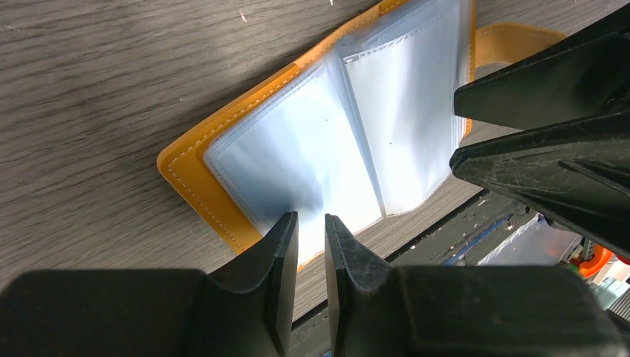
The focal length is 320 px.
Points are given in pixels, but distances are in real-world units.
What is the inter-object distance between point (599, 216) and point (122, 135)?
0.17m

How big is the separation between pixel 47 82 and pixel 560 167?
15.9cm

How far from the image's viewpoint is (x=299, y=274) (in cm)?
18.2

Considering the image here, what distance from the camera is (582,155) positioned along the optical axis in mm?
106

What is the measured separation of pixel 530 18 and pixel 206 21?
19.8 cm

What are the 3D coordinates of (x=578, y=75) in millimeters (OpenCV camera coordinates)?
(110, -44, 133)

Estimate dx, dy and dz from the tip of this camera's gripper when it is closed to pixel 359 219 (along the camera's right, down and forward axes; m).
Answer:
(0.028, 0.004, 0.028)

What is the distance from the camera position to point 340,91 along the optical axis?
0.13 meters

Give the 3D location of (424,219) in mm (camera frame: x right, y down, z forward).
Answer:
(82, 30, 240)

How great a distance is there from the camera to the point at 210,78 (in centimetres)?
10.5

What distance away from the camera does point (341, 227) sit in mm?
119

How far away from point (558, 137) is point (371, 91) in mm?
68

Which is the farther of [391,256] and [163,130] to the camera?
[391,256]

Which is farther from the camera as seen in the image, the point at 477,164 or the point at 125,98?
the point at 477,164

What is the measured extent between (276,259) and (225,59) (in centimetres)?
6.6

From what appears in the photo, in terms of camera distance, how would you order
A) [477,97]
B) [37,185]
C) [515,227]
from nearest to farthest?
[37,185], [477,97], [515,227]

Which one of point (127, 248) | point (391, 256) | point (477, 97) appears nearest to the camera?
point (127, 248)

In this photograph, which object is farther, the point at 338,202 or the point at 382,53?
the point at 338,202

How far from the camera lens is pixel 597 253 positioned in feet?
2.32

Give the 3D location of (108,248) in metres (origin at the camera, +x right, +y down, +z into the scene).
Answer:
(-0.073, 0.024, 0.112)

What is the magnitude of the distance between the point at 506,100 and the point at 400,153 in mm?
54

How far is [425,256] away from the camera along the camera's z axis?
27.2 centimetres

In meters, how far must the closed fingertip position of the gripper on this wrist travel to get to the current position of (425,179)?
0.08

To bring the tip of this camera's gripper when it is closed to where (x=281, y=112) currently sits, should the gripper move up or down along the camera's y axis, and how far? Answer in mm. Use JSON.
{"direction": "up", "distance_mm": 43}

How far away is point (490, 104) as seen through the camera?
153mm

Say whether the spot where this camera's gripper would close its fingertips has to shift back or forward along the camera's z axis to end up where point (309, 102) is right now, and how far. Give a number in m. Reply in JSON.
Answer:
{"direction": "back", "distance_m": 0.025}

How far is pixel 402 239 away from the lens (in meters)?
0.23
